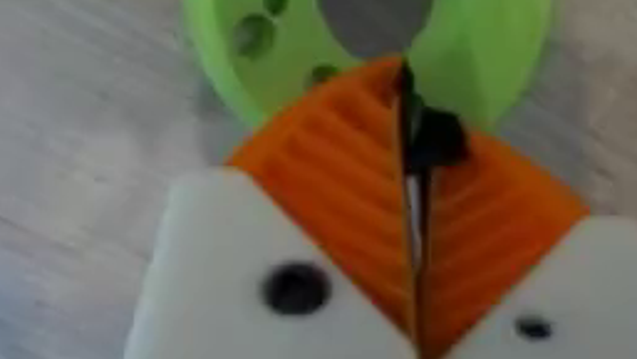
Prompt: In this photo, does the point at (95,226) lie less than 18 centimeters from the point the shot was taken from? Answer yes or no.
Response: no

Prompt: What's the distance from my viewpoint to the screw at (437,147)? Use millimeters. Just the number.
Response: 179

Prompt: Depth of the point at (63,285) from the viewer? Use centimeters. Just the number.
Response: 26.5

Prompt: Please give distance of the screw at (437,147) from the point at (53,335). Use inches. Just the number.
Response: 5.6

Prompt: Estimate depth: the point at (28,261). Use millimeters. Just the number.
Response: 261

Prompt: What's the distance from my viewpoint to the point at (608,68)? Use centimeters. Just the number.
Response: 24.9

